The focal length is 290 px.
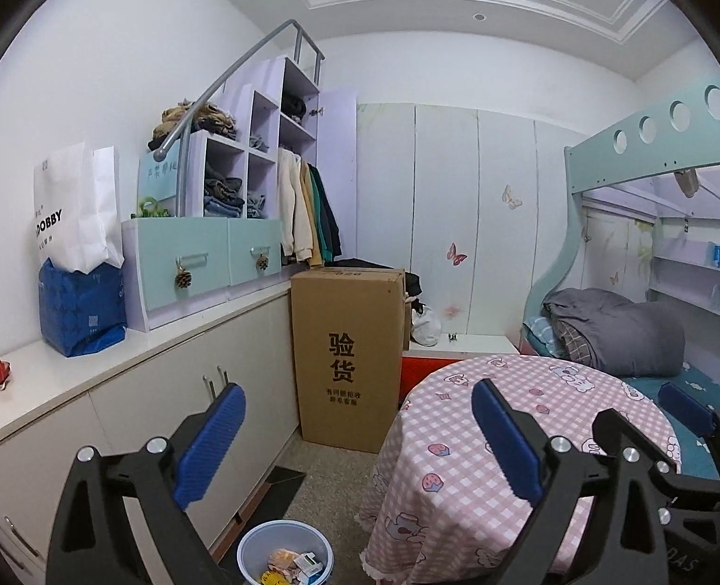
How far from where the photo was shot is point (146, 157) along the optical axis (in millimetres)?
778

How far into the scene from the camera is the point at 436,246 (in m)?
1.694

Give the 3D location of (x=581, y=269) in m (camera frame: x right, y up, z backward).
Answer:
(1.469, 0.168, -1.492)

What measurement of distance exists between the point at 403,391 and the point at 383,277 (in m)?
0.767

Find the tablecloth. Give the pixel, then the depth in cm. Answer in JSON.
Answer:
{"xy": [448, 459], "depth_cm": 32.6}

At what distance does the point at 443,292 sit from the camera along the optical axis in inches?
68.26

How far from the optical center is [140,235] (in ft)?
1.806

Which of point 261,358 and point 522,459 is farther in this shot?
point 261,358

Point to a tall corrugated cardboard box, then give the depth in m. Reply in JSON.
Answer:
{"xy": [350, 357], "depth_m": 1.156}

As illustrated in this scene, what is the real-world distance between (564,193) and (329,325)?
65.38 inches

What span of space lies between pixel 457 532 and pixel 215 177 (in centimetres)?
106.7

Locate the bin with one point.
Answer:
(261, 544)

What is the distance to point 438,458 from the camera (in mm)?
331

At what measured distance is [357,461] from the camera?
45.98 inches

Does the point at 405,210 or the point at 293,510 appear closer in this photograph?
the point at 293,510

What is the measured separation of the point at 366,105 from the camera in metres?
1.594

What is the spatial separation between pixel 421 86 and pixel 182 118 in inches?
59.59

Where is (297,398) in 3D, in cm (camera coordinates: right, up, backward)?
(-29.9, -50.7, -129.6)

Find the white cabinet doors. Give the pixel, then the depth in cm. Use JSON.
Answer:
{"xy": [153, 394], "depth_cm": 49.5}

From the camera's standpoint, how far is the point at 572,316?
1.201 meters

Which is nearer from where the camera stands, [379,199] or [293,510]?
[293,510]
